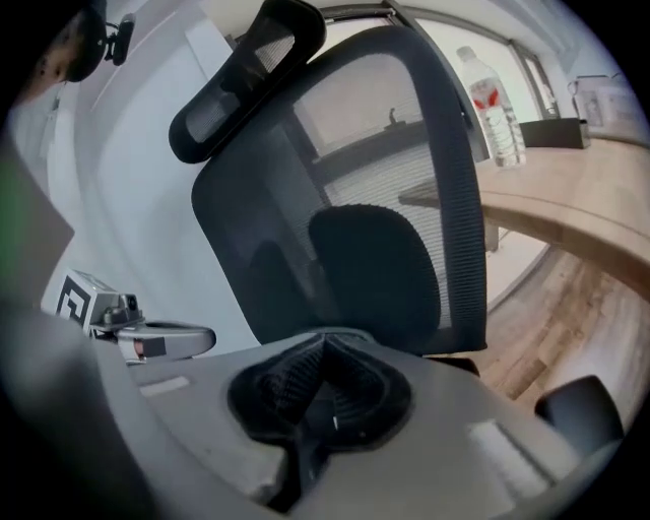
| which nearer the point at column 351, row 267 or the point at column 397, row 148 | point at column 397, row 148 |
| farther from lens, the point at column 459, row 221 or the point at column 218, row 253 | point at column 218, row 253 |
| larger camera distance the point at column 328, row 133 or the point at column 192, row 203 | point at column 192, row 203 |
| the point at column 341, row 189 distance from lens (inches) | 7 |
| spatial distance the point at column 341, row 189 to the point at column 459, row 221 (inches) | 5 |
| range the point at column 192, row 203 to the point at column 328, row 133 (inches) | 15 |
